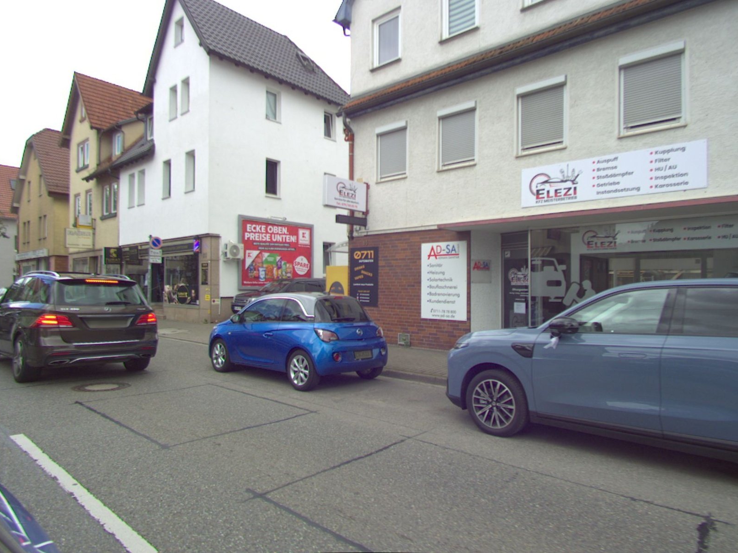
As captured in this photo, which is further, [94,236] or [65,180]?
[65,180]

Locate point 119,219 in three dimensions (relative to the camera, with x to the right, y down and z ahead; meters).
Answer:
(-12.19, -2.74, 22.55)

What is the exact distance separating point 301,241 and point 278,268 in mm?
1705

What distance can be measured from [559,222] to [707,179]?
7.61 ft

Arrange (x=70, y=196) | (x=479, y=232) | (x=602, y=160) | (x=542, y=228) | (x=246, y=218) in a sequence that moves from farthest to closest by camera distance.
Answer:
(x=70, y=196) > (x=246, y=218) > (x=479, y=232) > (x=542, y=228) > (x=602, y=160)

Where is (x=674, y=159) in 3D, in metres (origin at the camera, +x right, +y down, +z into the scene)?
(4.95, -1.85, 7.43)

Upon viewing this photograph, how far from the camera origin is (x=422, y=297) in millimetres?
10680

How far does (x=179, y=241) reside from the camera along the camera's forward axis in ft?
60.5

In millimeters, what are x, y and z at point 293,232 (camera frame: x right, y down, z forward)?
(-3231, -1805, 19690)

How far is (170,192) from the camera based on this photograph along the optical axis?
18979 millimetres

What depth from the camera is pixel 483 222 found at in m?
9.01

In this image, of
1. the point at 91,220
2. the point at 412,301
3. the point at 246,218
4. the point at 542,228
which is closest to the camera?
the point at 542,228

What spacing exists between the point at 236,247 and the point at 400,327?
28.2ft

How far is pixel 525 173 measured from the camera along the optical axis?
357 inches

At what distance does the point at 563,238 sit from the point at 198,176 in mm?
13009

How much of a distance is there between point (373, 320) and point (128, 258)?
18.5 metres

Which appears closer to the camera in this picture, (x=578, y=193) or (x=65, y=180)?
(x=578, y=193)

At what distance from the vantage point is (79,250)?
87.9 ft

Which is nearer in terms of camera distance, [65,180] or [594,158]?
[594,158]

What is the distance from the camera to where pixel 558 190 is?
860 centimetres

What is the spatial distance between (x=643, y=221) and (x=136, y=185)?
20508 millimetres

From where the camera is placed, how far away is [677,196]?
24.2ft

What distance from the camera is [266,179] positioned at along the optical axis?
19.1 meters
